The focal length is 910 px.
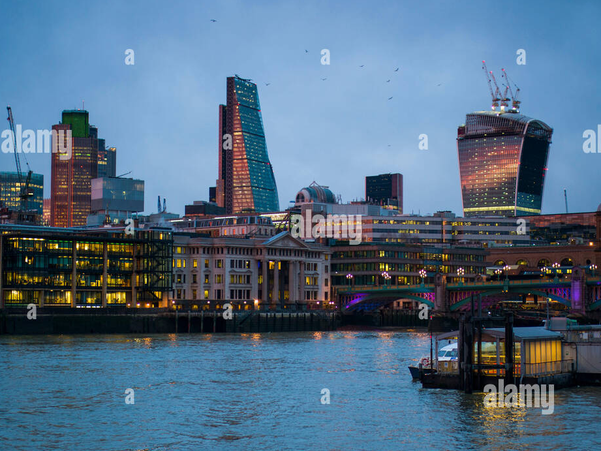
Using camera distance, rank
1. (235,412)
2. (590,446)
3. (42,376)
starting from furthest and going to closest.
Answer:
1. (42,376)
2. (235,412)
3. (590,446)

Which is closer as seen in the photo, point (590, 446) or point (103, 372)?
point (590, 446)

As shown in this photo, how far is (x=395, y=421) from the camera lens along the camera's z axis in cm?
3974

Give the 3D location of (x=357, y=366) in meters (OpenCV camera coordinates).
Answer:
(4.28, 10.51, 67.64)

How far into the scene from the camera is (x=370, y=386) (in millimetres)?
53849

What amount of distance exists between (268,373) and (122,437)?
1032 inches

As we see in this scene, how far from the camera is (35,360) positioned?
231 feet

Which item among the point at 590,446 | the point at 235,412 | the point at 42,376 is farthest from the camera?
the point at 42,376

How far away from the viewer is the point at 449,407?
143 ft

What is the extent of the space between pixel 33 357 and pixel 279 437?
42.6m

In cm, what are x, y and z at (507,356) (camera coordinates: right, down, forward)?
(1103, 699, 4818)

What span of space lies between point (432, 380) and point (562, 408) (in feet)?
32.6

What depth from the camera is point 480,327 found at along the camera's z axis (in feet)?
160

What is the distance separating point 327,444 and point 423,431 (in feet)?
16.2

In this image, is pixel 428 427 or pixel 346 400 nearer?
pixel 428 427

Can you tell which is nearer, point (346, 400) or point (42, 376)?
point (346, 400)

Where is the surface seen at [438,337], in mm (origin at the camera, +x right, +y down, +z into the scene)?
(8251, 6688, 54304)

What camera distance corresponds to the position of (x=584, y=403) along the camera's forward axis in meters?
44.7

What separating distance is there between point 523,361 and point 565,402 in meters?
4.07

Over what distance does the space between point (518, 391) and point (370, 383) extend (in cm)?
1089

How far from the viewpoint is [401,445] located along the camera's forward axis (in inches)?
1339

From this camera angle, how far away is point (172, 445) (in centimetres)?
3416

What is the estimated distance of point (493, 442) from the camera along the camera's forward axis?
3432cm
